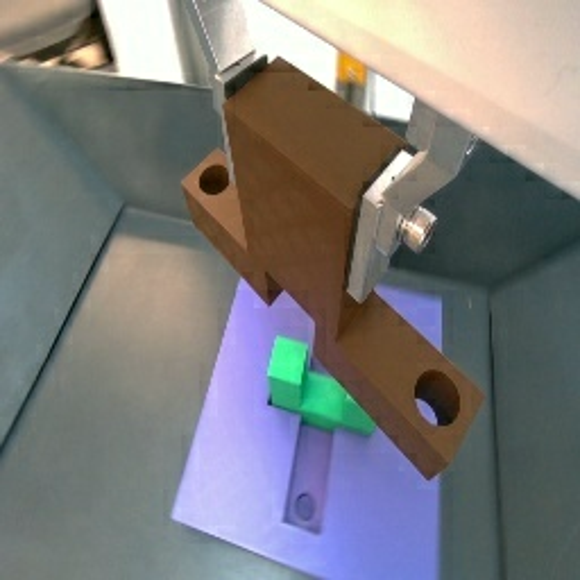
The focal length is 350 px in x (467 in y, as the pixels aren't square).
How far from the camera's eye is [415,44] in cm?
6.8

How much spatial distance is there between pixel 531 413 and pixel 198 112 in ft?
1.46

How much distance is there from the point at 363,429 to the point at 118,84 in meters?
0.41

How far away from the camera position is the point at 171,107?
16.87 inches

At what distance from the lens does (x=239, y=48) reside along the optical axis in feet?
0.44

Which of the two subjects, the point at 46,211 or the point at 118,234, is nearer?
the point at 46,211

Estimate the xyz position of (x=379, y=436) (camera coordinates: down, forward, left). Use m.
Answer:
(0.105, 0.337, -0.092)

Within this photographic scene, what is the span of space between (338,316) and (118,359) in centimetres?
37.5

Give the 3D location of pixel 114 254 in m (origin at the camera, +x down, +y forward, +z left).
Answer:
(-0.038, 0.508, 0.244)

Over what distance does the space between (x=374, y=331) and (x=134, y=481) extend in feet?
1.07

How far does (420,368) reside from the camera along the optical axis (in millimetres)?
161

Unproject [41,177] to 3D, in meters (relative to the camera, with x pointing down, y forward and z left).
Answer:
(-0.111, 0.462, 0.319)

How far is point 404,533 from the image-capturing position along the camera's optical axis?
0.991ft

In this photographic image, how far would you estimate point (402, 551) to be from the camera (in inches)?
11.67

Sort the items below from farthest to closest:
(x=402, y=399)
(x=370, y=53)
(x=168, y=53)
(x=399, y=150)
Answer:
1. (x=168, y=53)
2. (x=402, y=399)
3. (x=399, y=150)
4. (x=370, y=53)

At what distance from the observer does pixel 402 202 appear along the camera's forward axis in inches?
4.06

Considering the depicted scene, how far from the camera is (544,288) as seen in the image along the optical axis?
391 mm

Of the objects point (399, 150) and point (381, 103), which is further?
point (381, 103)

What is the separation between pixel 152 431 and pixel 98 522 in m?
0.08

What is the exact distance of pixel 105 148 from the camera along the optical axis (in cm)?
48.8

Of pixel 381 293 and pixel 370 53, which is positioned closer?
pixel 370 53

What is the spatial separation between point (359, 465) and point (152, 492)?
0.22 meters

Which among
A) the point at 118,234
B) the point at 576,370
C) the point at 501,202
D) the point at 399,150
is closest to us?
the point at 399,150
